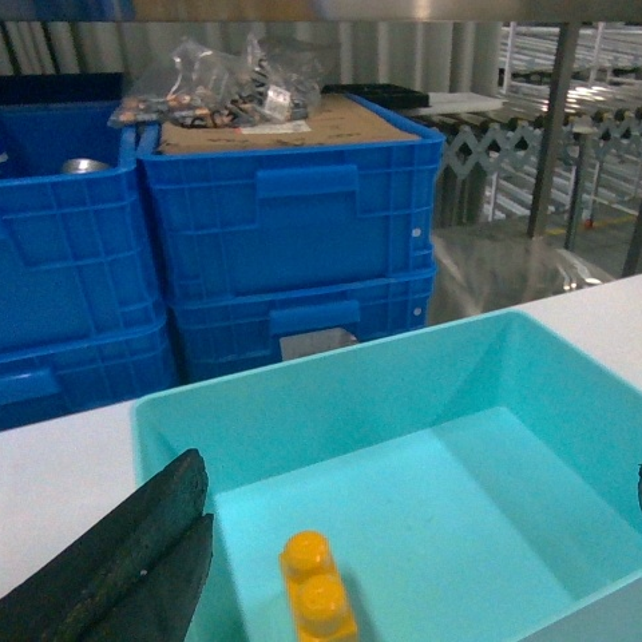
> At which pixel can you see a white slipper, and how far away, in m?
I can't tell, because I don't see any white slipper.
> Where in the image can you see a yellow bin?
I can't find the yellow bin in this picture.
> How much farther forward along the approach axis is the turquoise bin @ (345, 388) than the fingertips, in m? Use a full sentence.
The along-axis distance from the fingertips to the turquoise bin @ (345, 388) works out to 0.267 meters.
